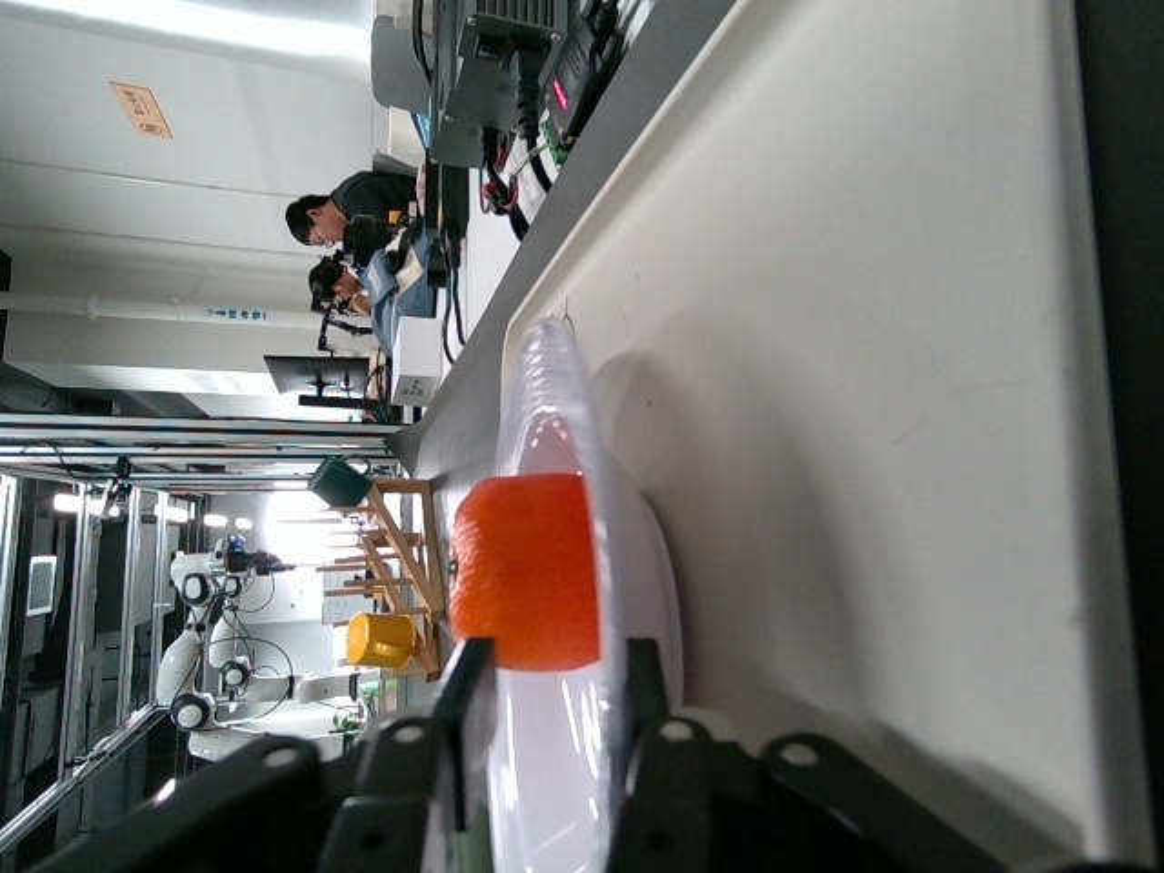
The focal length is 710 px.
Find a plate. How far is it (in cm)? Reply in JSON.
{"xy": [559, 753], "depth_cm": 27.8}
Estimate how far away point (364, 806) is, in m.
0.09
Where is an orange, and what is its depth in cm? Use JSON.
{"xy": [522, 592], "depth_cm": 19.6}
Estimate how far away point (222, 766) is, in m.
0.11
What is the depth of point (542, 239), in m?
0.43
